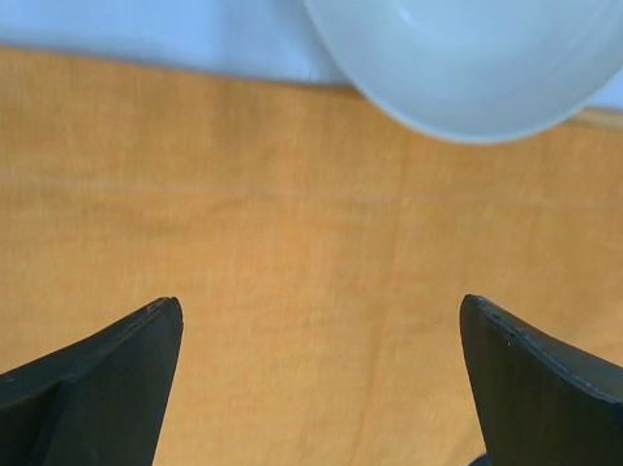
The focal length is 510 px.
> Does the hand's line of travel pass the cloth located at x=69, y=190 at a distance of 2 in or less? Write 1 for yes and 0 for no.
0
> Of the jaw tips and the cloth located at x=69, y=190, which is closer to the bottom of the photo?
the jaw tips
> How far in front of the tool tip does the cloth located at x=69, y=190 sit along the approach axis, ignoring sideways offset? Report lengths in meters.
0.065 m
